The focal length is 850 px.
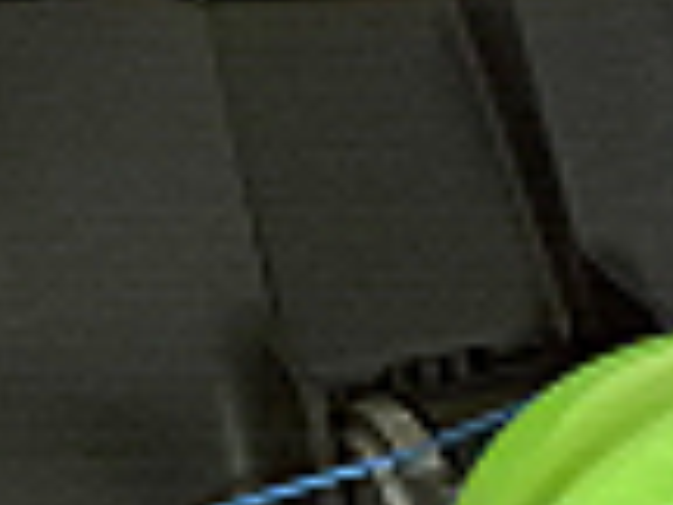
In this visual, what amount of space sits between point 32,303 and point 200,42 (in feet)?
0.534

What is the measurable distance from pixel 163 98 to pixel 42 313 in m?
0.127

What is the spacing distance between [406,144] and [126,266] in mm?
197

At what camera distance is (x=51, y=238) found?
1.331 ft

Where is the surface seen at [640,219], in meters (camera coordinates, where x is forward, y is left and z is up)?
(0.530, -0.182, 0.019)

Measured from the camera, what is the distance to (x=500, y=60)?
0.545m

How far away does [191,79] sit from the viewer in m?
0.444

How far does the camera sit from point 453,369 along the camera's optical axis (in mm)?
486

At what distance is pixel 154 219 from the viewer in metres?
0.421

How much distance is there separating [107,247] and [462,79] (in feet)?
0.855

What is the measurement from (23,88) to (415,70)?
242 millimetres

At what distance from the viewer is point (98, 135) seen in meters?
0.424

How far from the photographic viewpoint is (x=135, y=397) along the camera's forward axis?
394 millimetres

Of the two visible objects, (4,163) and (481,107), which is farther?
(481,107)

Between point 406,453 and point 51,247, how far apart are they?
0.198 metres

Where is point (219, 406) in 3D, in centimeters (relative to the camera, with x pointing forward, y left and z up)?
(40.2, 5.6, -7.5)

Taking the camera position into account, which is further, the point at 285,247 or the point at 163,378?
the point at 285,247

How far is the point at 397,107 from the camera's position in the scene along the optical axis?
0.532m

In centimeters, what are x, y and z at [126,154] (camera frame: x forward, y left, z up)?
(42.6, 10.6, 4.9)

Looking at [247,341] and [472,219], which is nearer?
[247,341]

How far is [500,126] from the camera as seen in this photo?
544 mm

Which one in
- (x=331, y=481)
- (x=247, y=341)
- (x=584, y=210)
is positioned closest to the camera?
(x=331, y=481)

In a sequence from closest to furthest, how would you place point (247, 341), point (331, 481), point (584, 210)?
point (331, 481) < point (247, 341) < point (584, 210)
